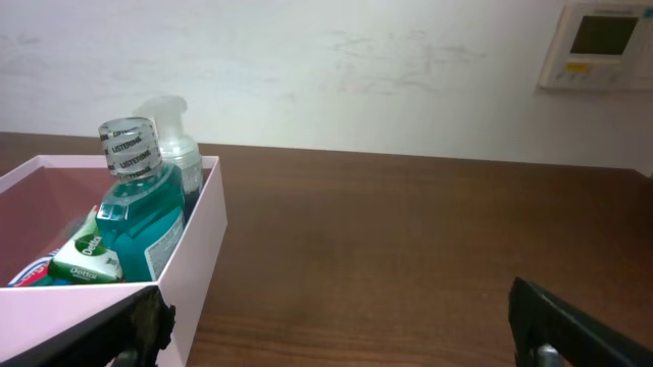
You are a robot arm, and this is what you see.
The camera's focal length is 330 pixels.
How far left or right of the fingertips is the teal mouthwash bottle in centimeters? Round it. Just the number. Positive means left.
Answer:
12
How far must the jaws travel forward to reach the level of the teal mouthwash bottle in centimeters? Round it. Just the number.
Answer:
12
